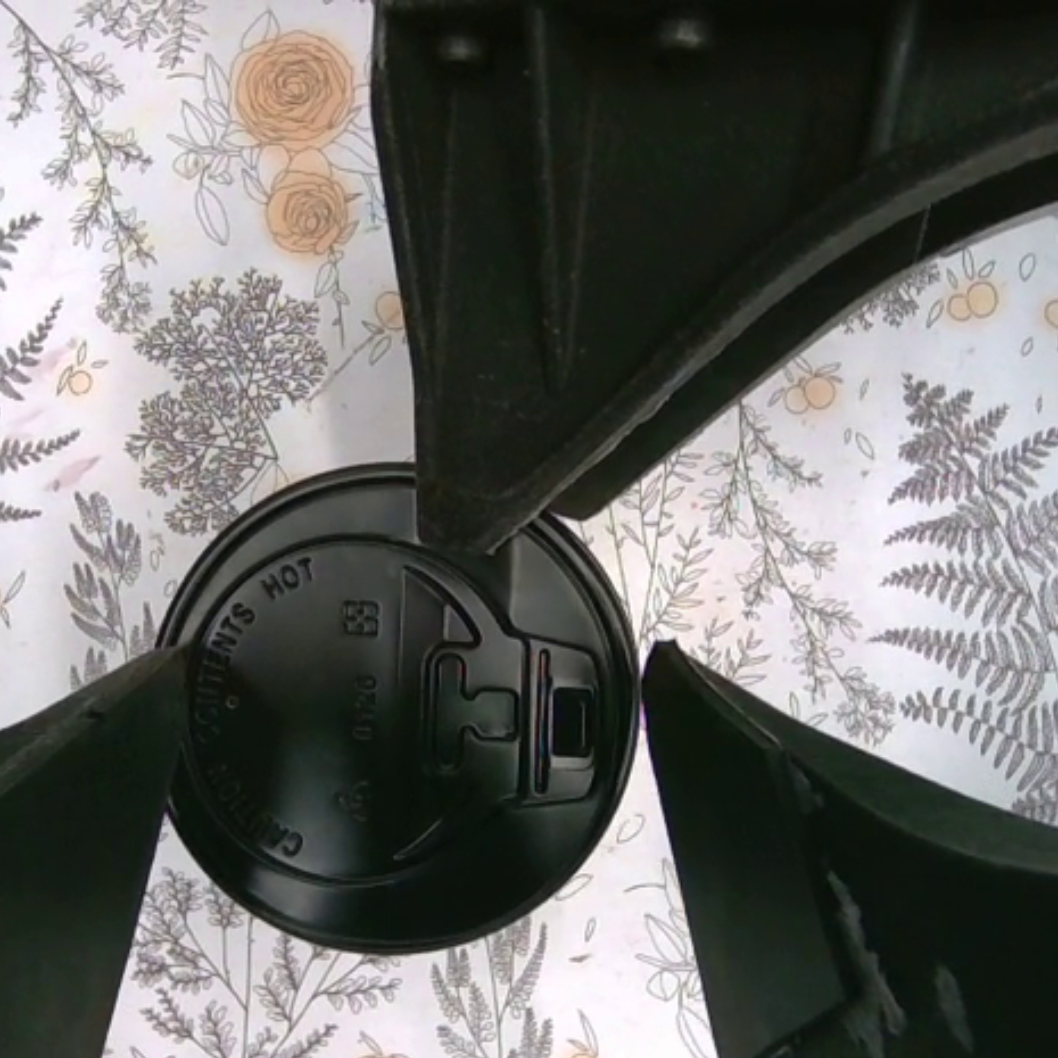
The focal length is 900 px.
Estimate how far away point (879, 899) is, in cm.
7.4
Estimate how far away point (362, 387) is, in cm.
28.1
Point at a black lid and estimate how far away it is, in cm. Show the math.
Pixel: (408, 733)
Edges: (389, 468), (415, 950)
Size in the image = sqrt((415 - 389)^2 + (950 - 468)^2) = 483 px
Real size ≈ 8.6 cm
Distance from the camera = focal length * real size / size in the image = 900 * 8.6 / 483 = 16.0 cm
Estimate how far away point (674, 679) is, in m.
0.136
